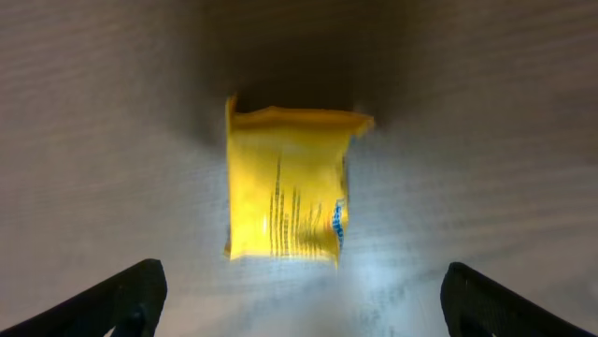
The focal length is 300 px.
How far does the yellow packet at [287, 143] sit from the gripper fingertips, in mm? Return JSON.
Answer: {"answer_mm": 48}
